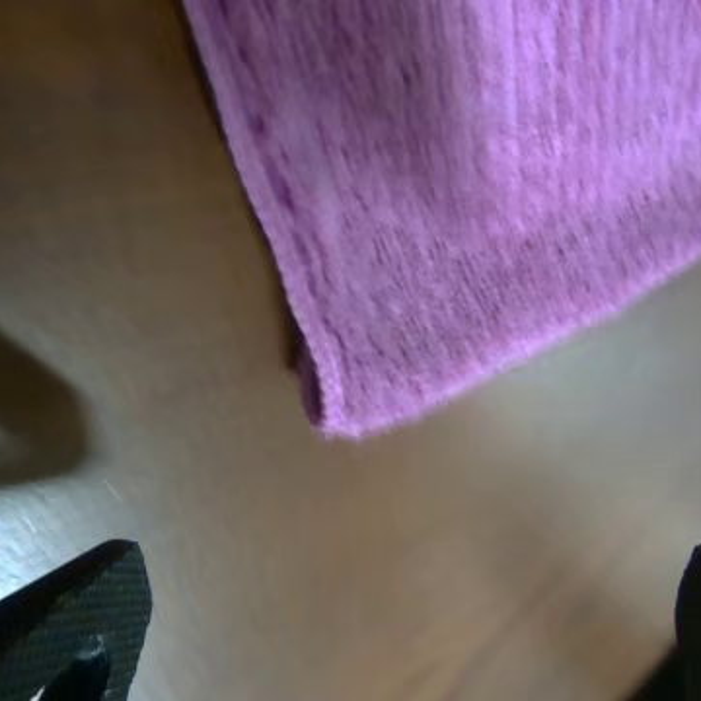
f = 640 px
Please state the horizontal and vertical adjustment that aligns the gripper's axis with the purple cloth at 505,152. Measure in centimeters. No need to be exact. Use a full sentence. The sideways and vertical offset from the gripper's axis to the purple cloth at 505,152 is 2 cm to the right and 5 cm up.
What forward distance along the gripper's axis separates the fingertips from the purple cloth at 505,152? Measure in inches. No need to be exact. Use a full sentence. The approach depth from the fingertips to the purple cloth at 505,152 is about 3 in.
